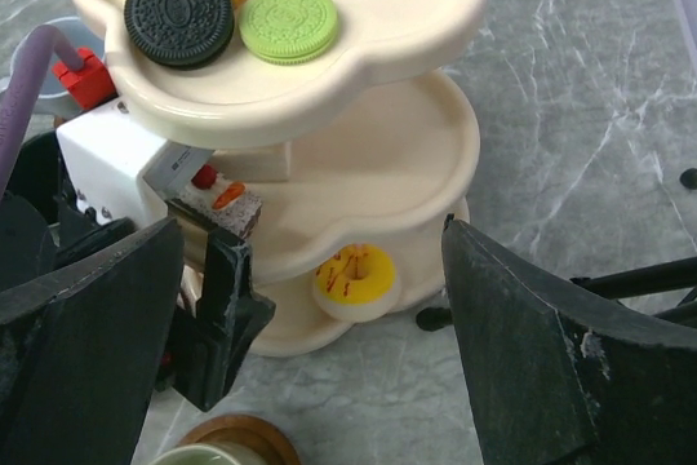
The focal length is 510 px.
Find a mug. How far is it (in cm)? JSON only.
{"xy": [54, 101], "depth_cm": 42.5}
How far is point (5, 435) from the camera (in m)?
0.070
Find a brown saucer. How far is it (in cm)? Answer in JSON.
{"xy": [247, 430], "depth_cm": 38.3}
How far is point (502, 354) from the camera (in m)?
0.097
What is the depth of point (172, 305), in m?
0.140
